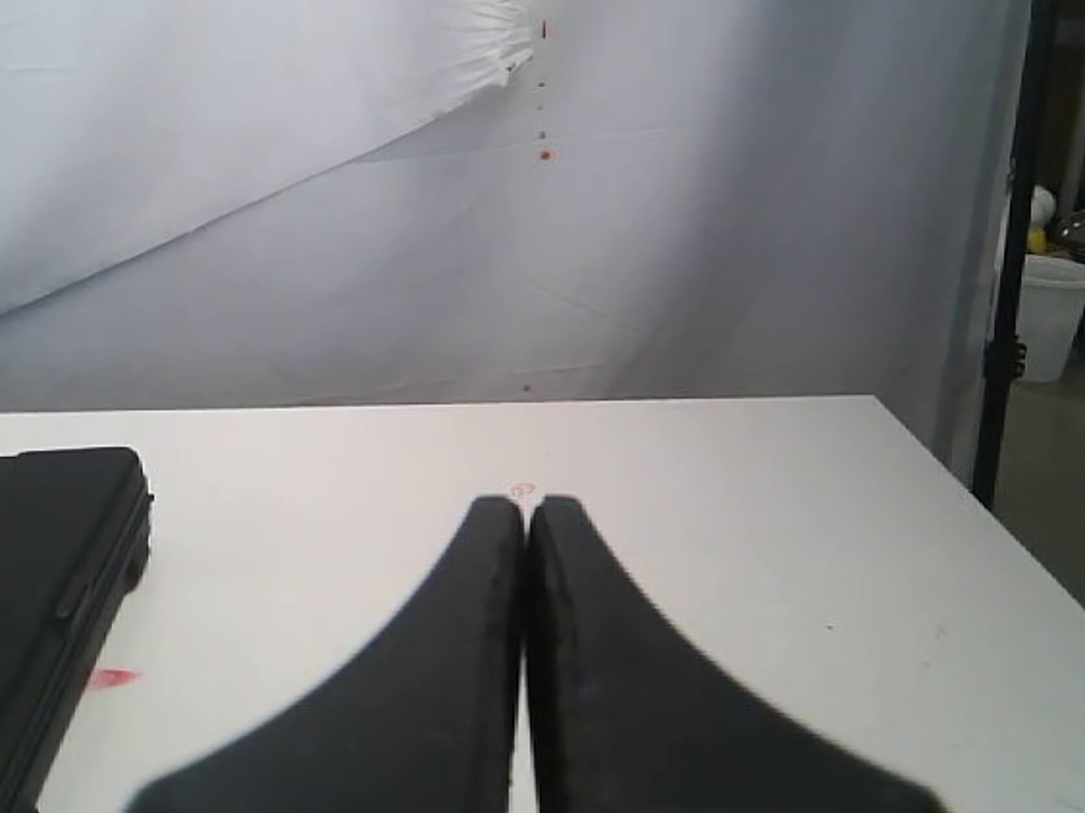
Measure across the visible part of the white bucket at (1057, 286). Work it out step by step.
True size ≈ 34.6 cm
Opposite edges: (1047, 379), (1063, 261)
Size in pixels = sqrt((1063 - 1047)^2 + (379 - 261)^2) = 119 px
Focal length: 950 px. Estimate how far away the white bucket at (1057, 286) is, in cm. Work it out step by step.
Depth = focal length * true size / size in pixels = 950 * 34.6 / 119 = 276.2 cm
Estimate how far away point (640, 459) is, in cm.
65.7
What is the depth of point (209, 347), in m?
1.033
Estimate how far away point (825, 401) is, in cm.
75.6
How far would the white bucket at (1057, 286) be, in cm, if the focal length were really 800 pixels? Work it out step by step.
Depth = focal length * true size / size in pixels = 800 * 34.6 / 119 = 232.6 cm
